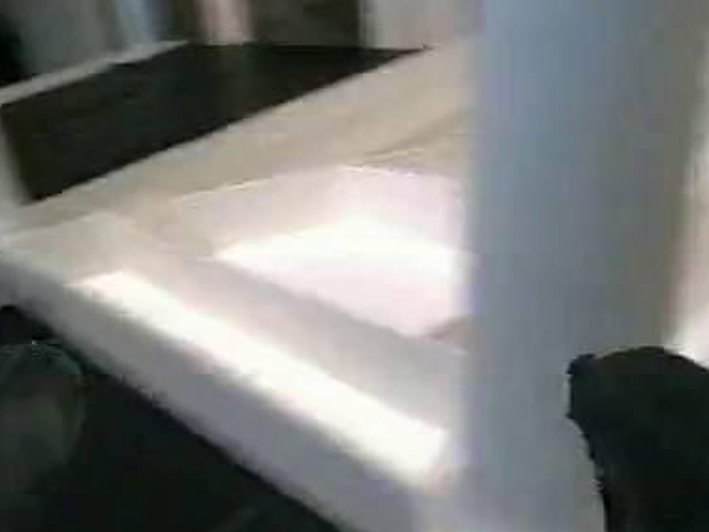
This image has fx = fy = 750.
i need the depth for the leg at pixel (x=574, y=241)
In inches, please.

Roughly 5.2 in from the viewpoint.

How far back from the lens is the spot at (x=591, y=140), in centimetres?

Roughly 12.5 cm from the viewpoint.

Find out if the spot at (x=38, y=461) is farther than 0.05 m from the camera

yes

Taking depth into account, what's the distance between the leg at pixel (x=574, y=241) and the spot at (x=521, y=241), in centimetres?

It comes to 0.9 cm.

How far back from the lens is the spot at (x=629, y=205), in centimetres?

Roughly 13.0 cm.

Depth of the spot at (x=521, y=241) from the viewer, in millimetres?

It's about 136 mm away.

